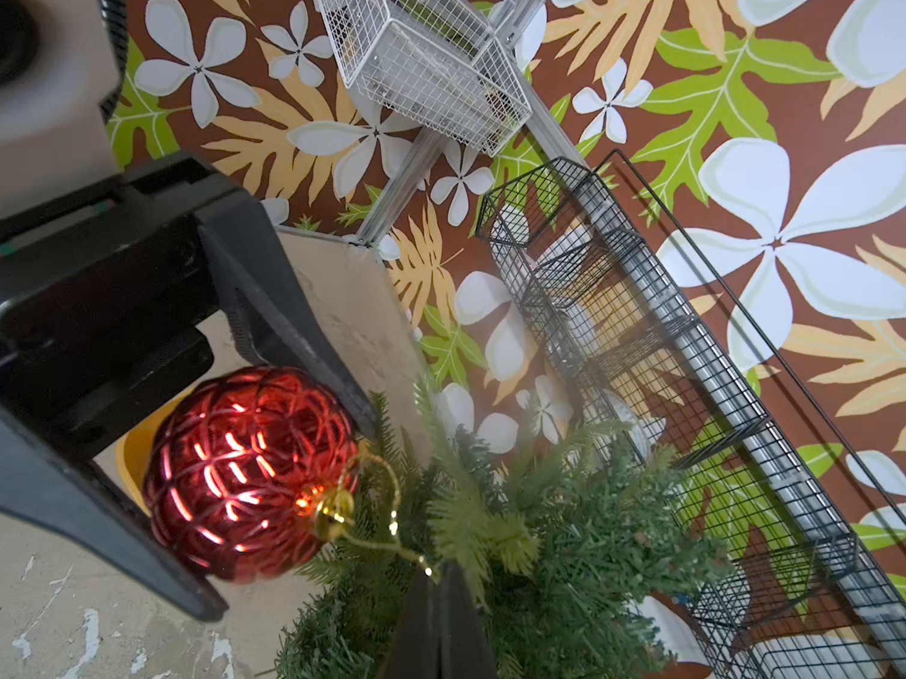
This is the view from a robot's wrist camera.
Do you know how wide the glittery red bauble is?
Answer:
Just about 4.3 cm.
distance from camera to the glittery red bauble?
Answer:
Its depth is about 9.8 cm.
